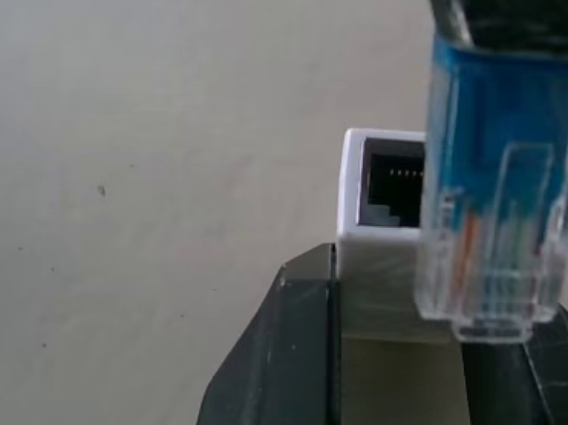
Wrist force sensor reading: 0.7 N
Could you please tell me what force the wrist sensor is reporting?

The wrist sensor is reporting a force of 0.7 N.

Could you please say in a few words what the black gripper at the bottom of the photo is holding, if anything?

A white coupler with a socket

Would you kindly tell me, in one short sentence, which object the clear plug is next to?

The clear plug is next to the white piece with a square socket, on its right side.

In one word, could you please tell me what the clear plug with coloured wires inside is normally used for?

Networking

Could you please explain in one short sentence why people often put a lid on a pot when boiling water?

A lid keeps the heat in, so the water boils faster.

Kindly provide the distance between pixel [205, 74] and the white coupler at pixel [378, 190]. Measure in centimetres. Round it. Answer in JSON.

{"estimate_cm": 6}

